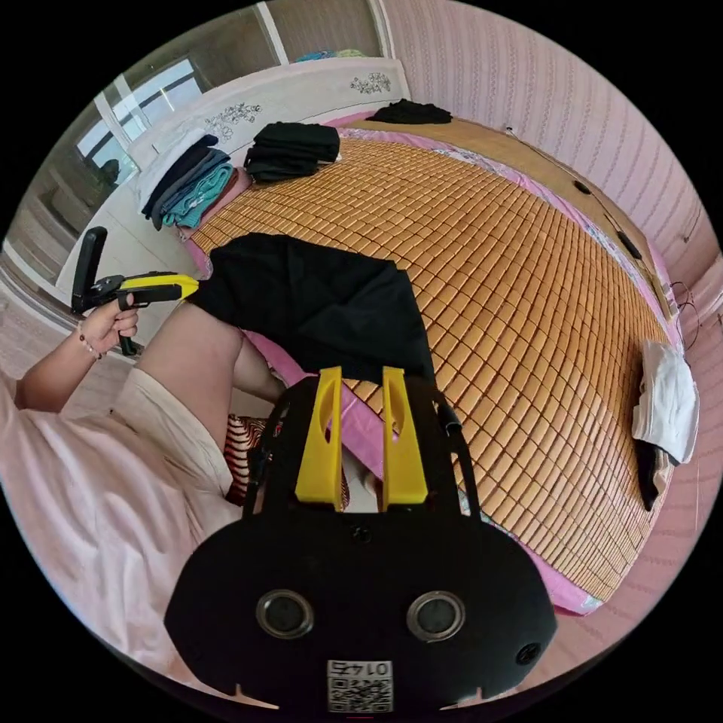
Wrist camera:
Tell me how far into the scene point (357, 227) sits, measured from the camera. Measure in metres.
Roughly 0.422 metres.
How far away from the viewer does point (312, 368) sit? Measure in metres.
Somewhere near 0.348 metres.
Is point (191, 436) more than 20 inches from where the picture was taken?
no
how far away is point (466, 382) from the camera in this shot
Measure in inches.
About 11.8 inches.
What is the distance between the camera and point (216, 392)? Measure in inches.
I'd say 13.8 inches.
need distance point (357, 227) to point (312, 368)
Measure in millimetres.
Just about 341 millimetres.
